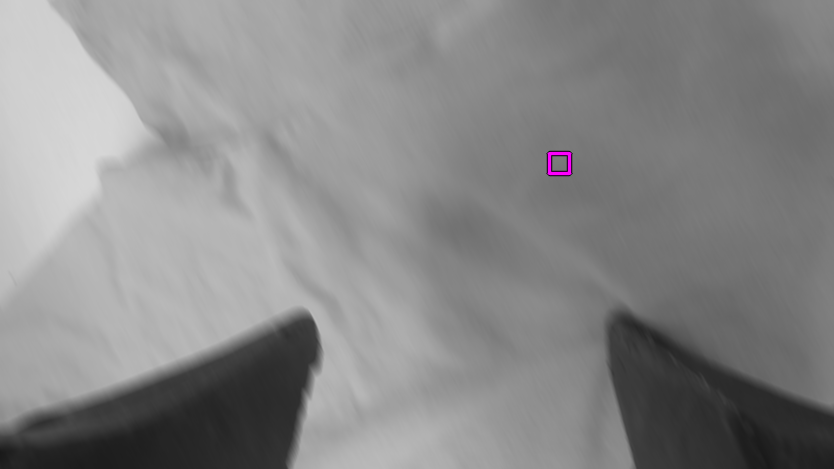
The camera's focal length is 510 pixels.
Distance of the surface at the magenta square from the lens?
About 5.7 inches from the camera.
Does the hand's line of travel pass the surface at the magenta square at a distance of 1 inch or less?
no
